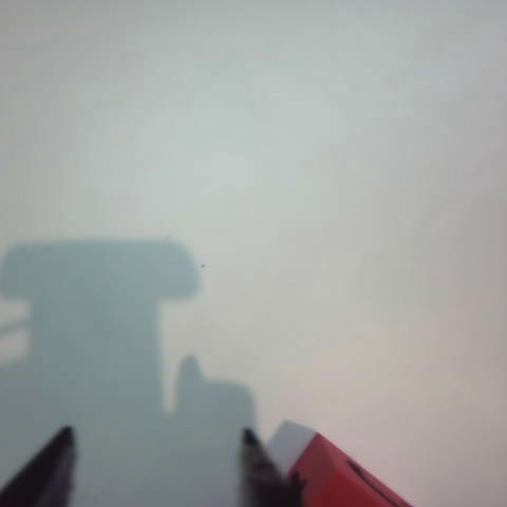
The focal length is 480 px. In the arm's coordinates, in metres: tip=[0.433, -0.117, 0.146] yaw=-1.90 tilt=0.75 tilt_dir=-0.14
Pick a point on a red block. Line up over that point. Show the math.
Red block: at (338, 483)
Where the gripper would land: (221, 405)
Offset right in the picture ≈ 0.041 m
Offset up in the picture ≈ -0.019 m
Picture right, in the arm's axes = (cos(yaw), sin(yaw)) = (cos(-1.90), sin(-1.90)) = (-0.323, -0.946)
Picture up, in the arm's axes = (-sin(yaw), cos(yaw)) = (0.946, -0.323)
Move = offset right × picture right + offset up × picture up = 0.041 × (-0.323, -0.946) + (-0.019) × (0.946, -0.323) = (-0.031, -0.033) m
New position = tip + move = (0.433, -0.117) + (-0.031, -0.033) = (0.402, -0.150) m
Length of the move = √((-0.031)² + (-0.033)²) = 0.045 m
Lined up already (within 0.02 m)? 0.045 ≥ 0.02, so no
